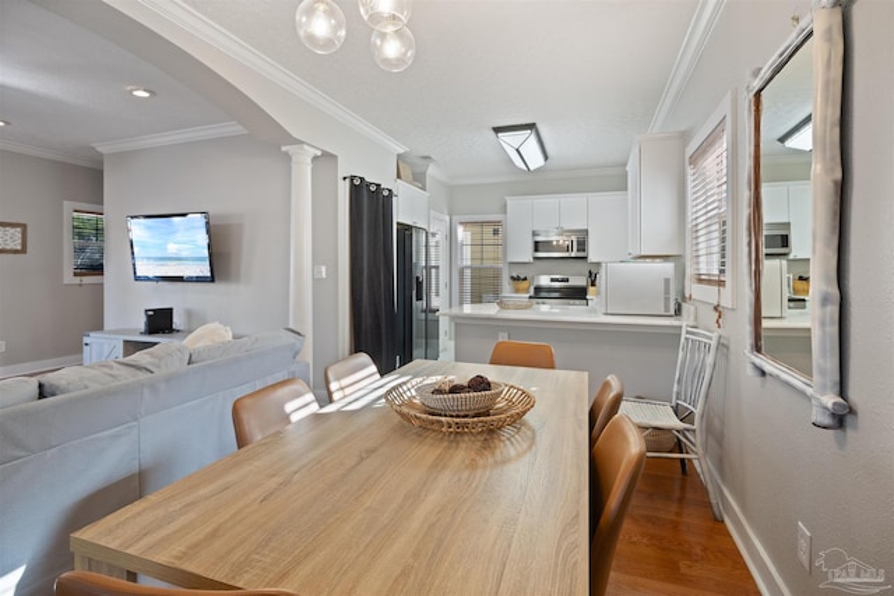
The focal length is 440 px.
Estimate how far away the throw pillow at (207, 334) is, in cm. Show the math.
Opposite edges: (182, 341), (232, 331)
Physical size ≈ 32.9 cm
Apparent size = √((232 − 182)² + (341 − 331)²) = 51 px
Distance from the camera = focal length × physical size / apparent size = 440 × 32.9 / 51 = 283.8 cm
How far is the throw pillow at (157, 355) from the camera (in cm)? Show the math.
Opposite edges: (119, 362), (188, 348)
Physical size ≈ 31.9 cm
Apparent size = √((188 − 119)² + (362 − 348)²) = 70 px
Distance from the camera = focal length × physical size / apparent size = 440 × 31.9 / 70 = 200.5 cm
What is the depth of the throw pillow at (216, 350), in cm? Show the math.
Opposite edges: (189, 357), (249, 343)
Physical size ≈ 31.5 cm
Apparent size = √((249 − 189)² + (357 − 343)²) = 62 px
Distance from the camera = focal length × physical size / apparent size = 440 × 31.5 / 62 = 223.5 cm
